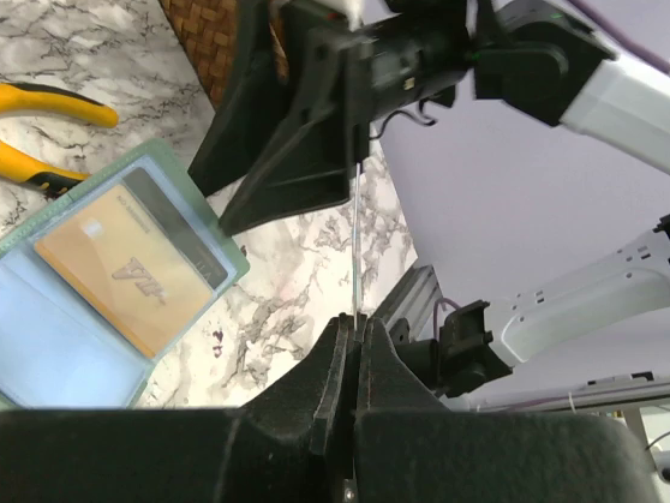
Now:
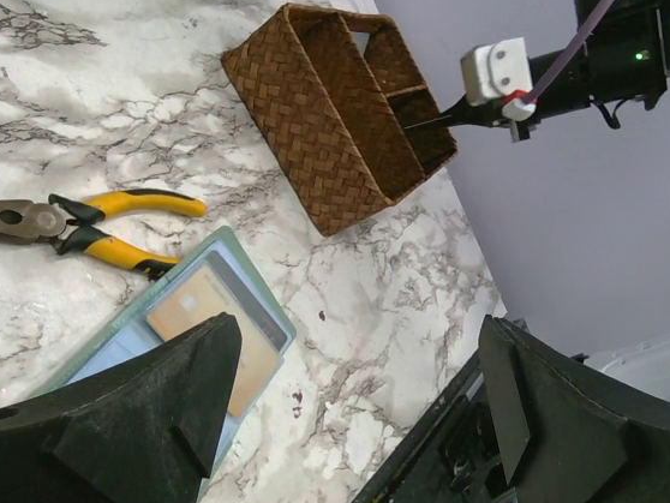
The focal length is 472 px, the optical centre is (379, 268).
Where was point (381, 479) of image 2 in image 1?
hidden
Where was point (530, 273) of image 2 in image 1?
[442, 221]
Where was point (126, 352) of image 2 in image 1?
[19, 280]
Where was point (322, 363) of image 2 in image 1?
[243, 300]
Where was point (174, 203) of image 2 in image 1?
[78, 107]
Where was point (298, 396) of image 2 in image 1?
[218, 335]
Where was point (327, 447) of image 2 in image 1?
[248, 386]
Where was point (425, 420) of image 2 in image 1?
hidden
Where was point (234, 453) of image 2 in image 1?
[151, 394]
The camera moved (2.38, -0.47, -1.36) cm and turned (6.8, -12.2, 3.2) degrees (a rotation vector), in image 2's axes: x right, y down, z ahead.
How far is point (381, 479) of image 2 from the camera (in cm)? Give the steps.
In image 1: hidden, so can't triangulate
Depth by eye ≈ 40.8 cm
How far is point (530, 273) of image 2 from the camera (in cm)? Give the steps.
In image 1: (442, 221)
Lens distortion: small
Corrected for the turn = (442, 221) rotated by (-6.8, 12.2, -3.2) degrees = (547, 270)
Shift in x = 547 − 530 = 17 px
Pixels from centre = 547 − 379 = 168 px
Depth = (focal length × move right − pixels from centre × move ahead) ÷ shift = (472 × 2.38 − 168 × (-1.36)) ÷ 17 = (1123.36 − (-228.48)) ÷ 17 = 1351.84 ÷ 17 = 79.5 cm
